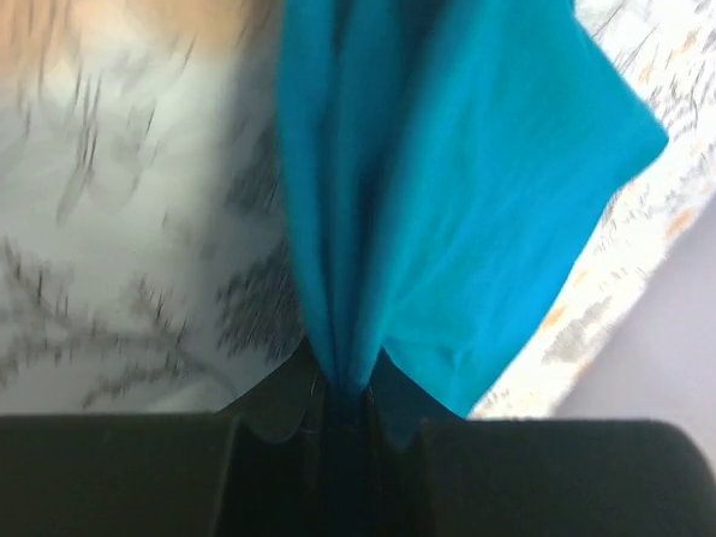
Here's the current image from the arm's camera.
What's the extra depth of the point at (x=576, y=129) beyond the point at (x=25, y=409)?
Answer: ~9.0 cm
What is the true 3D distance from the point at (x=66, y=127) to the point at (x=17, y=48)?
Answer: ~1.3 cm
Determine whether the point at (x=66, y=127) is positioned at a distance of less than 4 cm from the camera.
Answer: no
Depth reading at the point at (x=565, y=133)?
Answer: ~18.8 cm
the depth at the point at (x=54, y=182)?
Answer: ~8.1 cm
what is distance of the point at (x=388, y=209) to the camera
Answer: ~12.4 cm
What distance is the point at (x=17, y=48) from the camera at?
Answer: ~6.8 cm
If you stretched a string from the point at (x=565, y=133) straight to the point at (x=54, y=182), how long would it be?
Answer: ~17.7 cm
